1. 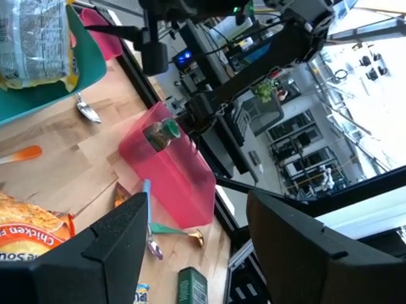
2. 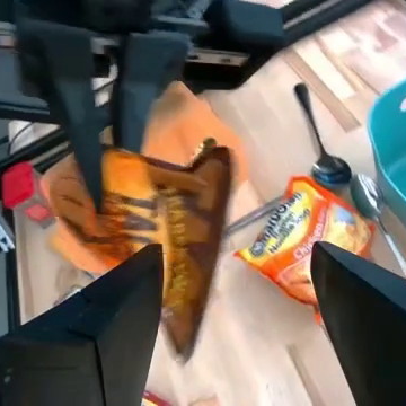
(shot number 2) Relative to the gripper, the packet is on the right.
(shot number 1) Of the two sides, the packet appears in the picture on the left.
